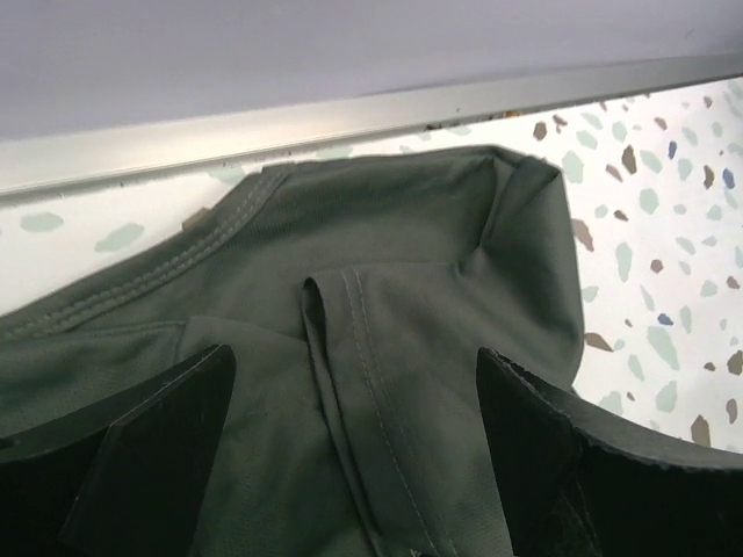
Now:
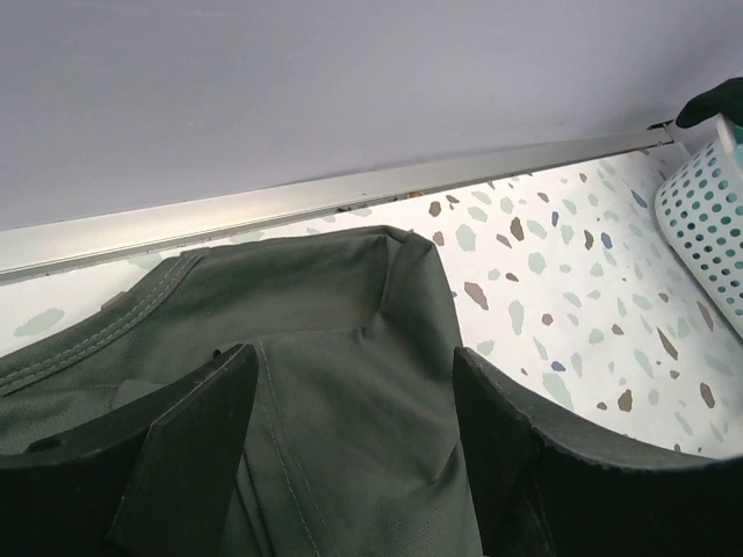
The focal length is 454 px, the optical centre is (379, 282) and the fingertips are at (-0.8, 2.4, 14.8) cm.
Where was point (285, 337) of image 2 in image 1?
[379, 268]
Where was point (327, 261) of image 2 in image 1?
[426, 185]
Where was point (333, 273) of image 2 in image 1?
[432, 198]
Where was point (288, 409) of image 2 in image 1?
[382, 347]
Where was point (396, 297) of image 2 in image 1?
[504, 230]
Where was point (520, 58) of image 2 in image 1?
out of view
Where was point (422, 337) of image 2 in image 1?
[532, 277]
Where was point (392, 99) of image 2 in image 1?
out of view
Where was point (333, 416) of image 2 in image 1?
[430, 357]
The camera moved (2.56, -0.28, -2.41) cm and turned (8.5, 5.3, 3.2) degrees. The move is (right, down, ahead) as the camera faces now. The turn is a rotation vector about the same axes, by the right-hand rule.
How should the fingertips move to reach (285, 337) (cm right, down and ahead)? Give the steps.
Same point in image 1: (379, 268)
Lens distortion: small
Without the rotation = (379, 268) rotated by (-8.5, -5.3, -3.2) degrees = (338, 337)
Parallax in x = 338 - 285 = 53 px
Pixels from centre = 338 - 379 = -41 px
Depth = (focal length * move right - pixels from centre * move ahead) / parallax = (454 * 2.56 - (-41) * (-2.41)) / 53 = (1162.24 - 98.81) / 53 = 1063.43 / 53 = 20.1 cm
Right of the camera = (x - centre x) * depth / focal length = (285 - 379) * 20.1 / 454 = -4.2 cm
Down from the camera = (y - centre y) * depth / focal length = (337 - 282) * 20.1 / 454 = 2.4 cm
From the fingertips = (right, down, depth) - fingertips = (-4.2, 2.4, 20.1) - (-0.8, 2.4, 14.8) = (-3.4, 0.0, 5.3) cm
Would closing now pinch that exact spot? no
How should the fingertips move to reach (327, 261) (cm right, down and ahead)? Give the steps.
Same point in image 1: (426, 185)
Lens distortion: small
Without the rotation = (426, 185) rotated by (-8.5, -5.3, -3.2) degrees = (380, 253)
Parallax in x = 380 - 327 = 53 px
Pixels from centre = 380 - 379 = 1 px
Depth = (focal length * move right - pixels from centre * move ahead) / parallax = (454 * 2.56 - 1 * (-2.41)) / 53 = (1162.24 - (-2.41)) / 53 = 1164.65 / 53 = 22.0 cm
Right of the camera = (x - centre x) * depth / focal length = (327 - 379) * 22.0 / 454 = -2.5 cm
Down from the camera = (y - centre y) * depth / focal length = (261 - 282) * 22.0 / 454 = -1.0 cm
From the fingertips = (right, down, depth) - fingertips = (-2.5, -1.0, 22.0) - (-0.8, 2.4, 14.8) = (-1.7, -3.4, 7.2) cm
Would closing now pinch that exact spot? no
